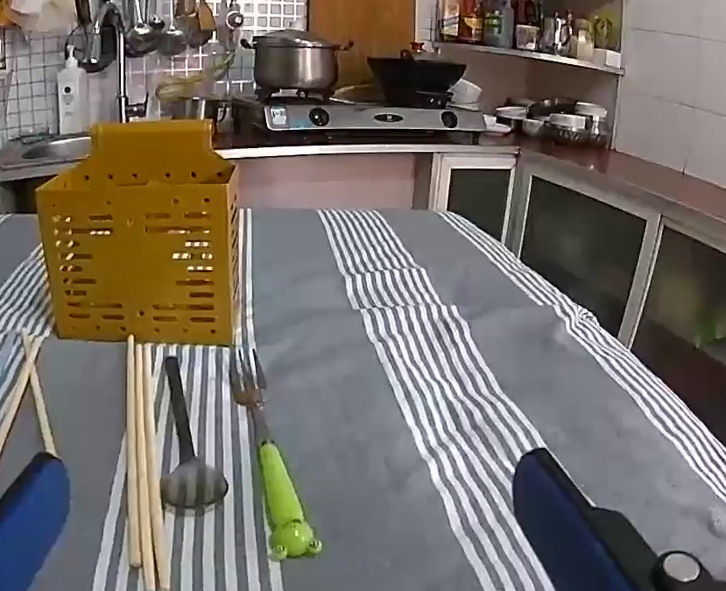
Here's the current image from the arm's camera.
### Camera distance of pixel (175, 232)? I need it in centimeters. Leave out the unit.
37.5

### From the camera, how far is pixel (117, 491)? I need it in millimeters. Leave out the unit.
259

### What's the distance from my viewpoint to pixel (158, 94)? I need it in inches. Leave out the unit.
60.6

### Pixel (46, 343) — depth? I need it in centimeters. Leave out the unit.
38.6

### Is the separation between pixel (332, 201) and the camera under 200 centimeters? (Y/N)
Y

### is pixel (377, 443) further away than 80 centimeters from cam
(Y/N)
N

